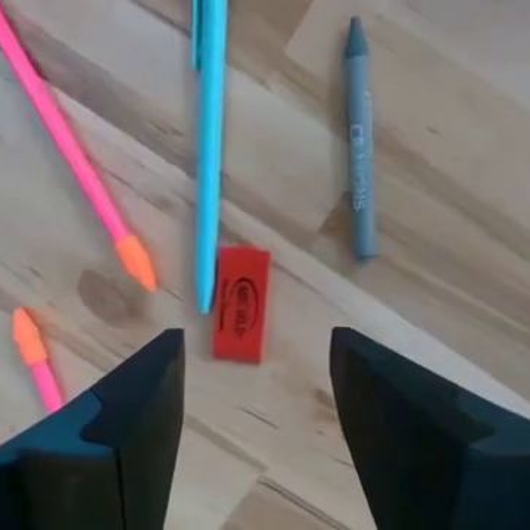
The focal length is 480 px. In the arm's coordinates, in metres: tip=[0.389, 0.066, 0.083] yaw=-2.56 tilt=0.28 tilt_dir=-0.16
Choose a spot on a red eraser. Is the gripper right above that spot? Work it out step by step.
Red eraser: at (239, 323)
Where the gripper would land: (290, 274)
Gap right in the image ≈ -0.020 m
Gap up in the image ≈ -0.021 m
Image right, in the arm's axes = (cos(yaw), sin(yaw)) = (cos(-2.56), sin(-2.56)) = (-0.836, -0.549)
Image up, in the arm's axes = (-sin(yaw), cos(yaw)) = (0.549, -0.836)
Move = gap right × image right + gap up × image up = -0.020 × (-0.836, -0.549) + (-0.021) × (0.549, -0.836) = (0.005, 0.029) m
Goal = tip + move = (0.389, 0.066) + (0.005, 0.029) = (0.394, 0.095) m
Length of the move = √(0.005² + 0.029²) = 0.029 m
Lined up (within 0.02 m)? 0.029 ≥ 0.02, so no
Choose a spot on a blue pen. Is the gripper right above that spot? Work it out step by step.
Blue pen: at (209, 149)
Where the gripper would land: (290, 274)
Gap right in the image ≈ -0.032 m
Gap up in the image ≈ 0.049 m
Image right, in the arm's axes = (cos(yaw), sin(yaw)) = (cos(-2.56), sin(-2.56)) = (-0.836, -0.549)
Image up, in the arm's axes = (-sin(yaw), cos(yaw)) = (0.549, -0.836)
Move = gap right × image right + gap up × image up = -0.032 × (-0.836, -0.549) + 0.049 × (0.549, -0.836) = (0.054, -0.023) m
Goal = tip + move = (0.389, 0.066) + (0.054, -0.023) = (0.443, 0.043) m
Length of the move = √(0.054² + (-0.023)²) = 0.059 m
Lined up (within 0.02 m)? 0.059 ≥ 0.02, so no
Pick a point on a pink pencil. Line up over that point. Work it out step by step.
Pink pencil: at (65, 155)
Where the gripper would land: (290, 274)
Gap right in the image ≈ -0.093 m
Gap up in the image ≈ 0.048 m
Image right, in the arm's axes = (cos(yaw), sin(yaw)) = (cos(-2.56), sin(-2.56)) = (-0.836, -0.549)
Image up, in the arm's axes = (-sin(yaw), cos(yaw)) = (0.549, -0.836)
Move = gap right × image right + gap up × image up = -0.093 × (-0.836, -0.549) + 0.048 × (0.549, -0.836) = (0.104, 0.011) m
Goal = tip + move = (0.389, 0.066) + (0.104, 0.011) = (0.493, 0.077) m
Length of the move = √(0.104² + 0.011²) = 0.105 m
Lined up before moving (within 0.02 m)? 0.105 ≥ 0.02, so no
